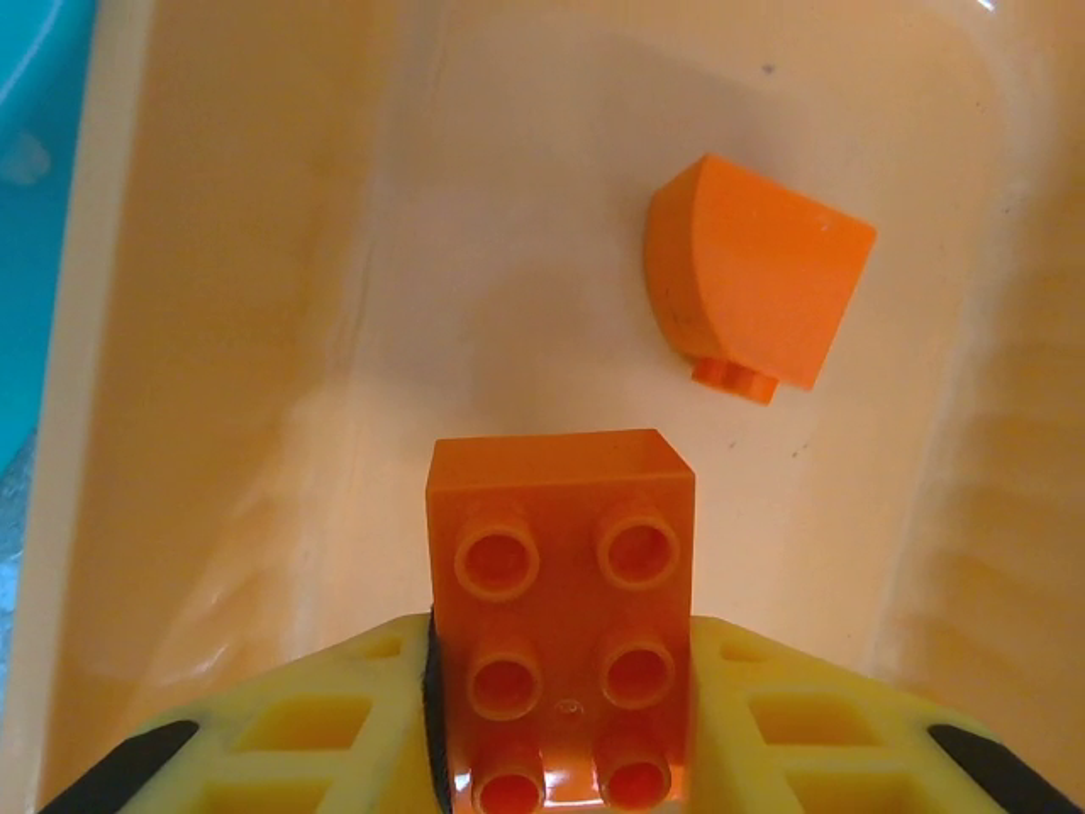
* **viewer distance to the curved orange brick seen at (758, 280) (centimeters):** 10.8
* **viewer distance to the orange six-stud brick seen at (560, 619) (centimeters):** 8.0
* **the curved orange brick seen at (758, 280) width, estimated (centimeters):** 4.0
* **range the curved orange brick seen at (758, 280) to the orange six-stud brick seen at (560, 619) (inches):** 2.5
